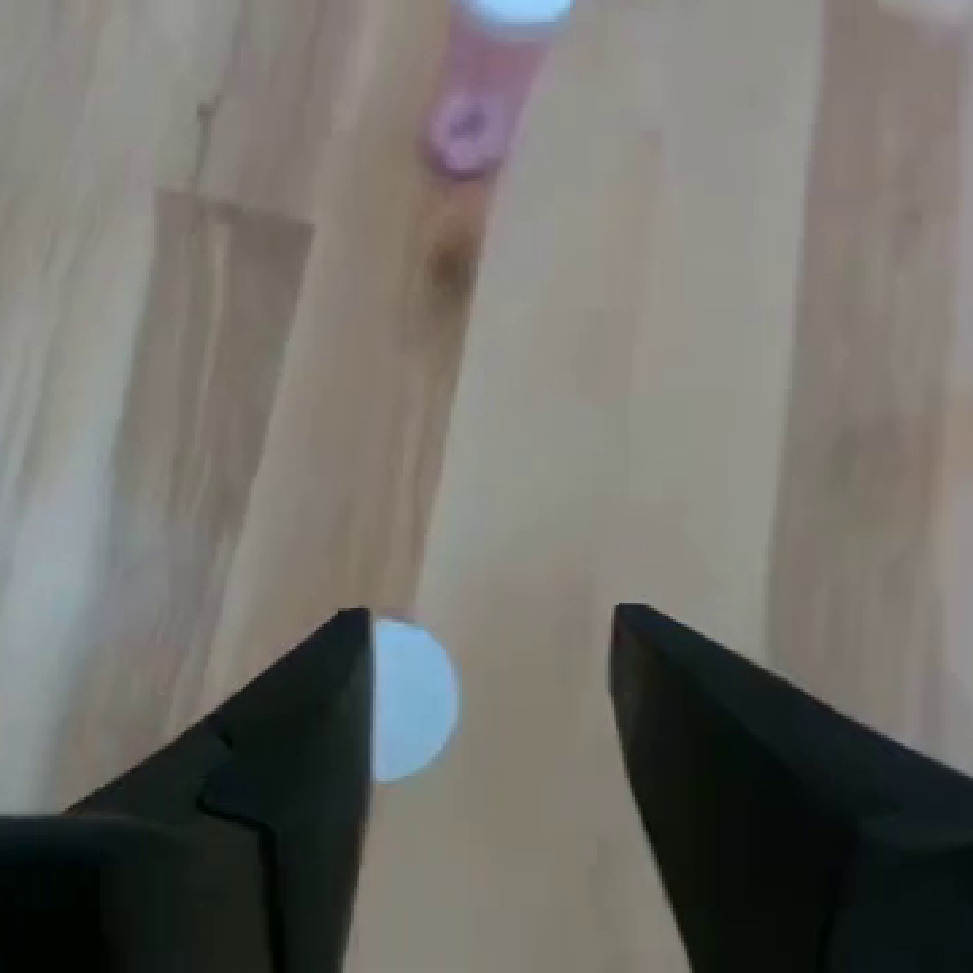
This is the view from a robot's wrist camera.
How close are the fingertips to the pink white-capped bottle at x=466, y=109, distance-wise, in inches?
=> 6.1 inches.
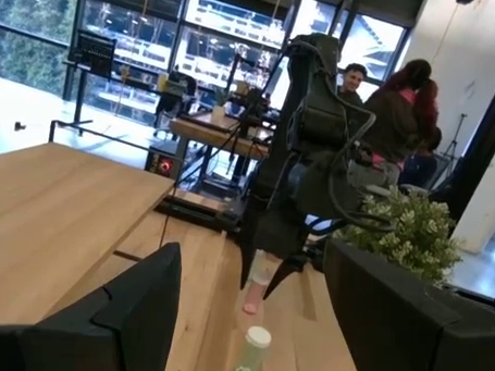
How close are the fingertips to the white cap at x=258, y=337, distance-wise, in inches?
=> 12.1 inches.
